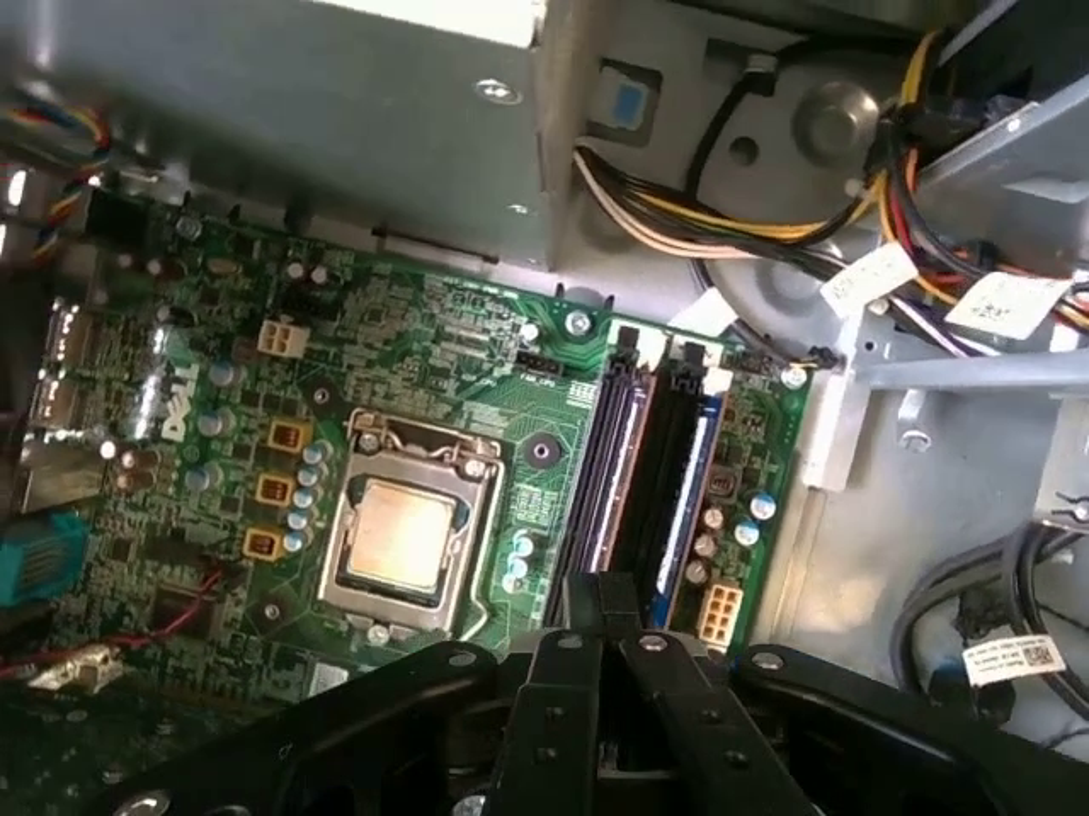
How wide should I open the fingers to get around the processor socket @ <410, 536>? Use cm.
4.9
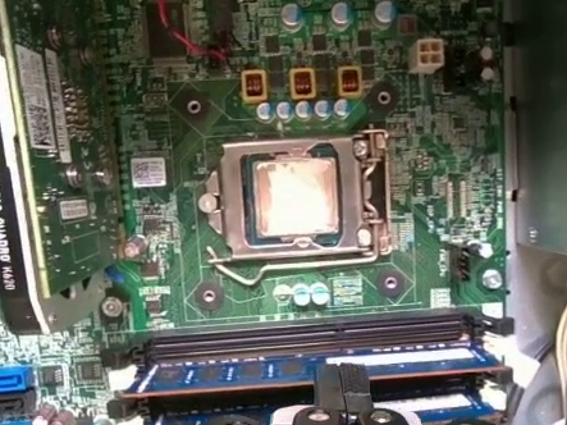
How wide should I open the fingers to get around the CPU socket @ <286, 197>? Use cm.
4.6
